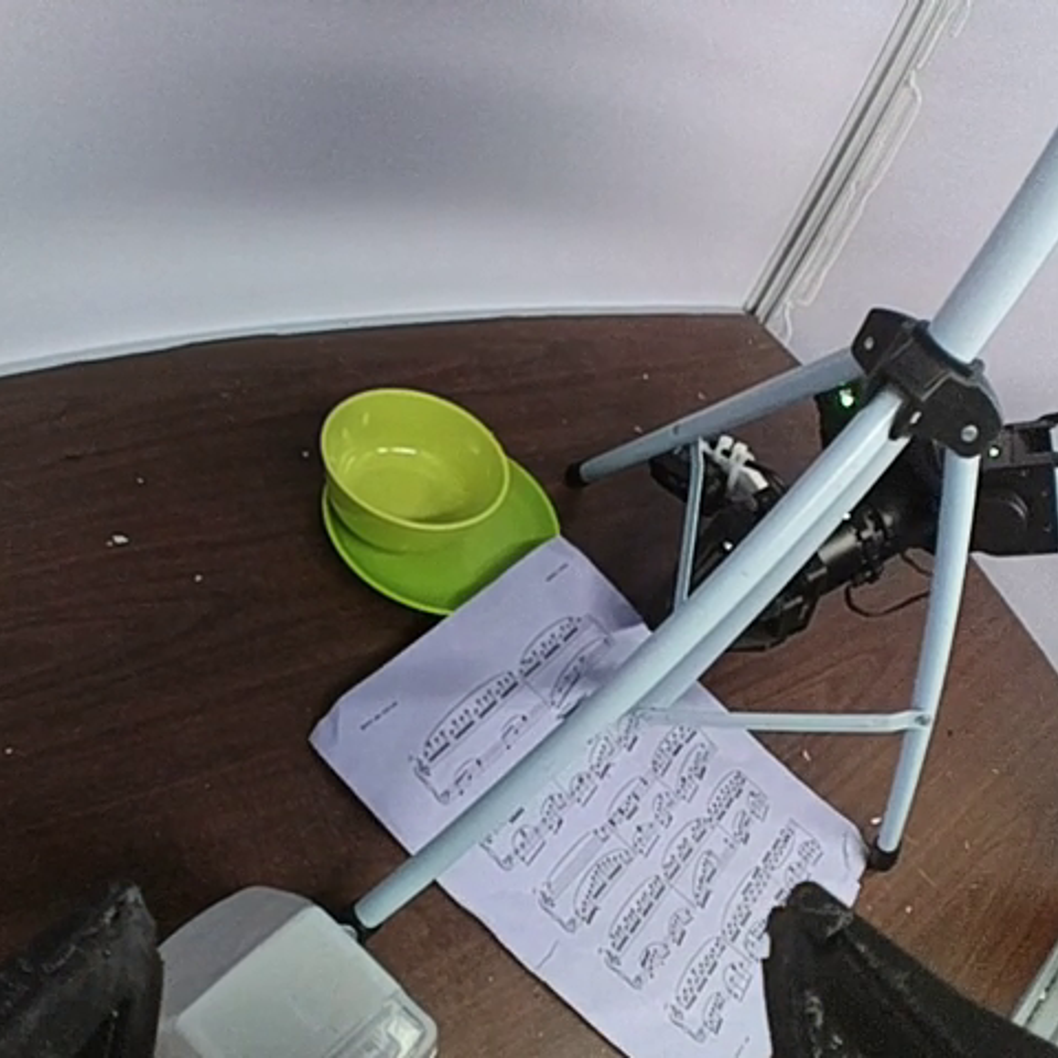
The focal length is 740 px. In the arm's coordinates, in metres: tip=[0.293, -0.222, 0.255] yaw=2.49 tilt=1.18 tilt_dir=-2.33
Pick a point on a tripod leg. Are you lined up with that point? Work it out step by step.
Tripod leg: pixel (792, 386)
Going straight down, the gripper lands at: (319, 1044)
Gap right in the picture ≈ 0.150 m
Gap up in the picture ≈ 0.222 m
Picture right, in the arm's axes = (cos(yaw), sin(yaw)) = (cos(2.49), sin(2.49)) = (-0.795, 0.606)
Picture up, in the arm's axes = (-sin(yaw), cos(yaw)) = (-0.606, -0.795)
Move = gap right × picture right + gap up × picture up = 0.150 × (-0.795, 0.606) + 0.222 × (-0.606, -0.795) = (-0.254, -0.086) m
New position = tip + move = (0.293, -0.222) + (-0.254, -0.086) = (0.039, -0.308) m
Length of the move = √((-0.254)² + (-0.086)²) = 0.268 m
Lined up (within 0.02 m)? 0.268 ≥ 0.02, so no
